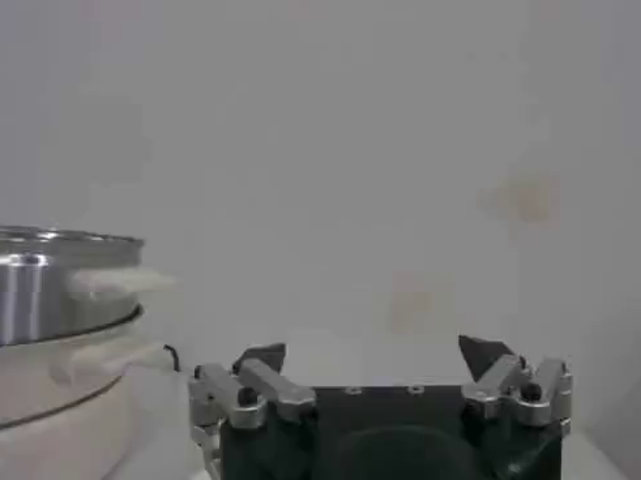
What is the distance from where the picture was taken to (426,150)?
0.606 meters

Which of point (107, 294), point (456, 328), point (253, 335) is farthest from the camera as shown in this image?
point (253, 335)

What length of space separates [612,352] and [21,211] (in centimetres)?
97.3

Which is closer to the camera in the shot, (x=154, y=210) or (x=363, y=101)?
(x=363, y=101)

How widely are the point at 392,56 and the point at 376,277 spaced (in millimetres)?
323

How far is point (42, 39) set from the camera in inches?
30.00

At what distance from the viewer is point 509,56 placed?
1.895 ft

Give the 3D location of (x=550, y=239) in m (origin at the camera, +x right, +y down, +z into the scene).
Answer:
(0.321, -0.001, 0.569)

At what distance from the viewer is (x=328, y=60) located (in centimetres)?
63.9

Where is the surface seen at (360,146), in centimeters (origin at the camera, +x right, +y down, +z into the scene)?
(6.1, -13.7, 62.9)

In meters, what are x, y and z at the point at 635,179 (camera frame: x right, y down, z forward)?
(0.427, -0.083, 0.541)

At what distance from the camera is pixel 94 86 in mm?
738

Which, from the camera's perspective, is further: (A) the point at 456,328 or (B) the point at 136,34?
(B) the point at 136,34

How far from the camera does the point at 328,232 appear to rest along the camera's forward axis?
644 millimetres

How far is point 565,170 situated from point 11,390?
2.107ft

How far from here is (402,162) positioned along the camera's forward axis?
615mm

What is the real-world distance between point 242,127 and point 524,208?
437 millimetres

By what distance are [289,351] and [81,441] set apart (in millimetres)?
339

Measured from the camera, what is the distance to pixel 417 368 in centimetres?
61.6

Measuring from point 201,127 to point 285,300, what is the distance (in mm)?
303

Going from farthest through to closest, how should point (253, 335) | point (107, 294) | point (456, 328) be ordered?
point (253, 335) > point (456, 328) > point (107, 294)

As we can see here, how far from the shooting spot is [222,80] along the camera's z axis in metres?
0.681

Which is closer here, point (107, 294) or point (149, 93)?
point (107, 294)
